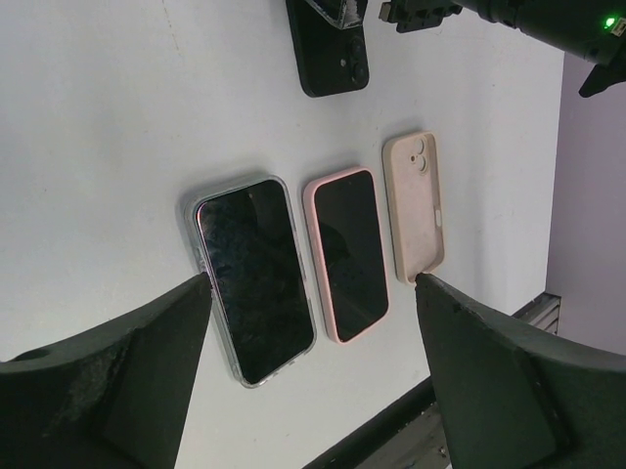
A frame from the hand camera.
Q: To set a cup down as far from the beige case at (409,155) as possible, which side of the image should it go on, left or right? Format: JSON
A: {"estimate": "left"}
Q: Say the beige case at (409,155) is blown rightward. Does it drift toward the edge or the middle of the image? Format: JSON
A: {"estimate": "the edge"}
